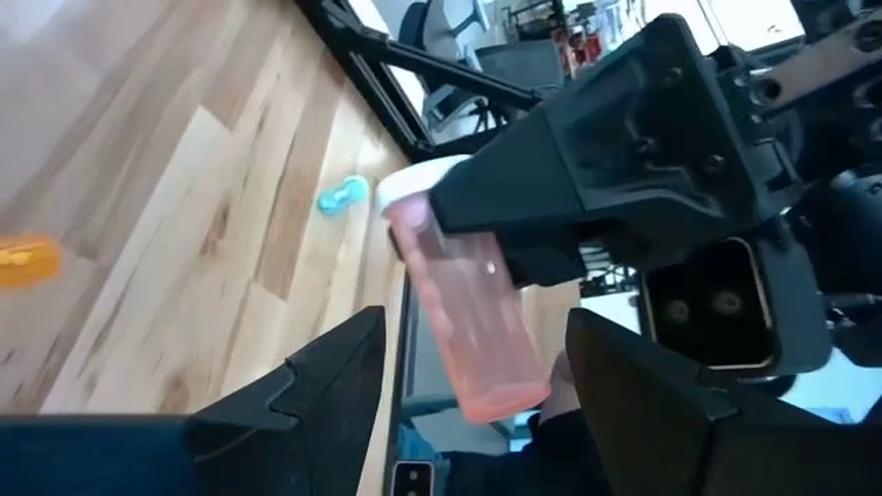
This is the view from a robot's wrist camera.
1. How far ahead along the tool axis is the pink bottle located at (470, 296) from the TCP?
0.3 in.
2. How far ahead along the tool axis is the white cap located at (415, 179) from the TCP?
0.7 in.
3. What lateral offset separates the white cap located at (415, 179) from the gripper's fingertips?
Left 0.7 in.
